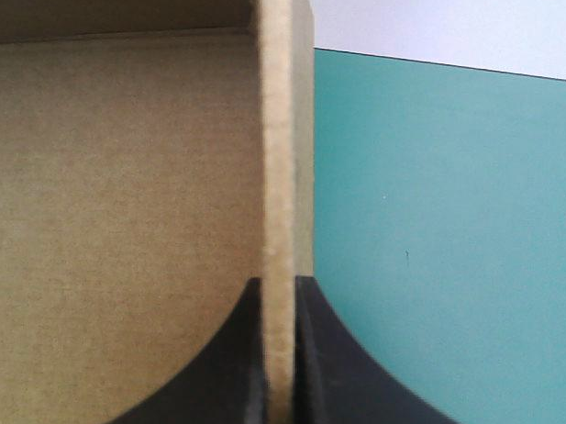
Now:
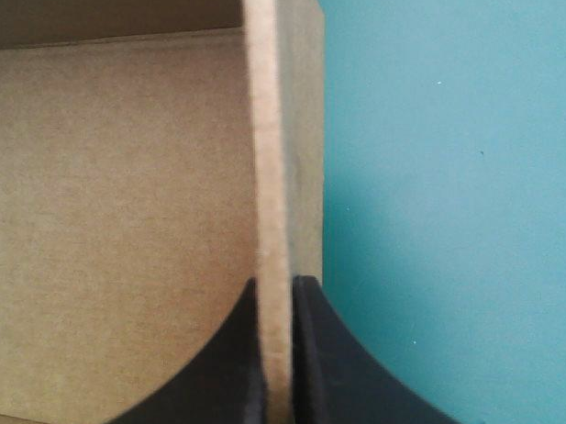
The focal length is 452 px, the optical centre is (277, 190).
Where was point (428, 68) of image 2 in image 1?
[375, 185]
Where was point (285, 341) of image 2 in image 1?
moved
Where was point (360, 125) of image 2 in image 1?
[320, 216]
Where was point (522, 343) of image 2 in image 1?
hidden
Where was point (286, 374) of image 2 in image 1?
moved
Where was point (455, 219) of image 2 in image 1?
[378, 297]
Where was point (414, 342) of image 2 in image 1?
hidden
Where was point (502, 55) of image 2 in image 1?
[427, 185]
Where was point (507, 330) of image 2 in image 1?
hidden
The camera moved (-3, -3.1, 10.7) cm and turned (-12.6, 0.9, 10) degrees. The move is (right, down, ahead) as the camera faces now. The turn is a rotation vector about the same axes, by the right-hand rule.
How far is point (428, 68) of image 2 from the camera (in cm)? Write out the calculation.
In image 1: (375, 185)
Lens distortion: small
Without the rotation = (375, 185) rotated by (12.6, -0.9, -10) degrees = (359, 67)
Parallax in x = 359 - 428 = -69 px
Pixels from centre = 359 - 277 = 82 px
Depth = (focal length * move right - pixels from centre * move ahead) / parallax = (452 * (-3) - 82 * 10.7) / (-69) = (-1356 - 877.4) / (-69) = -2233.4 / (-69) = 32.4 cm
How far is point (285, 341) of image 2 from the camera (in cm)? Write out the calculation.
In image 1: it moved, so can't triangulate
Estimated depth ~ 8.4 cm
